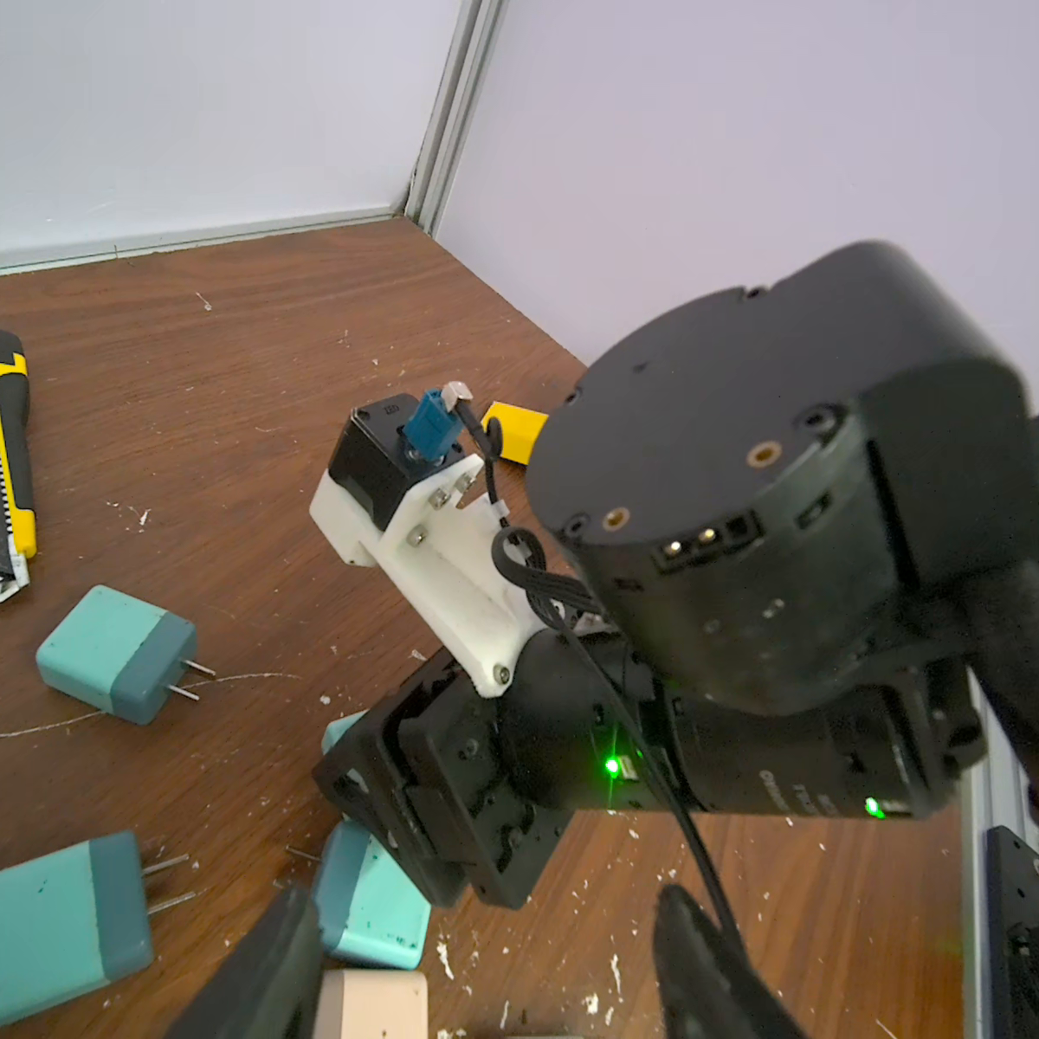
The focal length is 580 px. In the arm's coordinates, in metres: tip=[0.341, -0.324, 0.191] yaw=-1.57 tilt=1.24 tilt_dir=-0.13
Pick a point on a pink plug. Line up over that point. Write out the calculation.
Pink plug: at (372, 1004)
Going straight down, the gripper lands at: (309, 1029)
Offset right in the image ~ 0.017 m
Offset up in the image ~ 0.004 m
Image right, in the arm's axes = (cos(yaw), sin(yaw)) = (cos(-1.57), sin(-1.57)) = (0.001, -1.000)
Image up, in the arm's axes = (-sin(yaw), cos(yaw)) = (1.000, 0.001)
Move = offset right * image right + offset up * image up = 0.017 * (0.001, -1.000) + 0.004 * (1.000, 0.001) = (0.004, -0.017) m
New position = tip + move = (0.341, -0.324) + (0.004, -0.017) = (0.345, -0.341) m
Distance to move = sqrt(0.004**2 + (-0.017)**2) = 0.017 m
Lined up before moving (within 0.02 m)? 0.017 < 0.02, so yes
